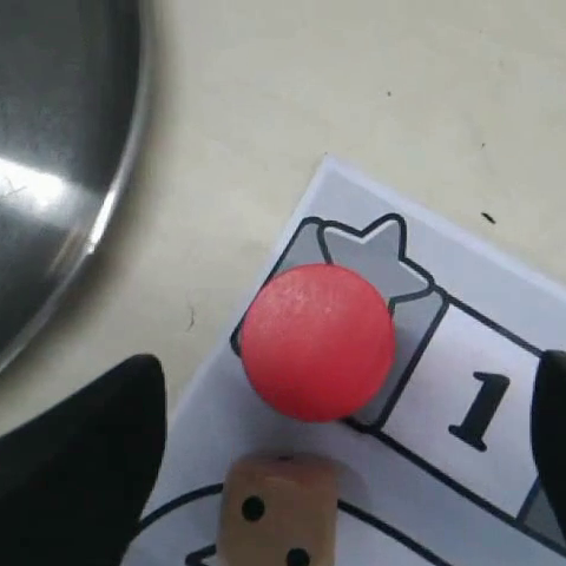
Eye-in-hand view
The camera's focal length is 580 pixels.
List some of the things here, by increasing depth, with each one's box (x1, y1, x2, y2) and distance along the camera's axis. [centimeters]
red round game piece: [241, 264, 395, 421]; 12.6 cm
wooden die: [217, 455, 338, 566]; 14.4 cm

